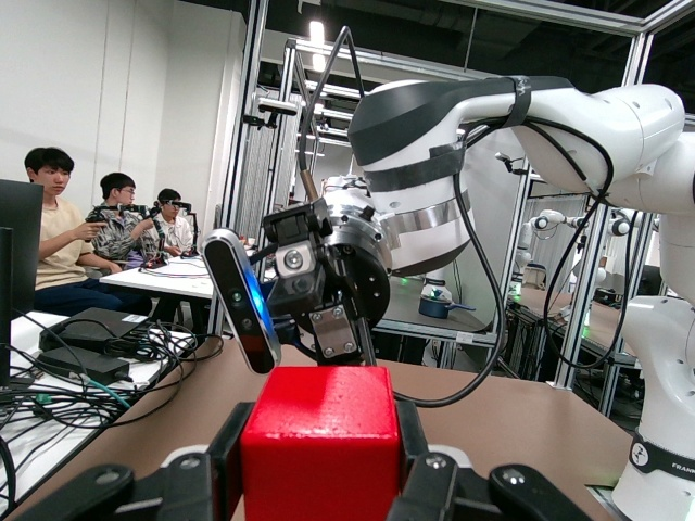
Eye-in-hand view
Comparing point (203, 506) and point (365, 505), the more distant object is point (365, 505).
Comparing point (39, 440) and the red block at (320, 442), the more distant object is point (39, 440).
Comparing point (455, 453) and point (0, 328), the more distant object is point (0, 328).
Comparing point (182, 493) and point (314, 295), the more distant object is point (314, 295).
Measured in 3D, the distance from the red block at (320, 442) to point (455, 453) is four centimetres.
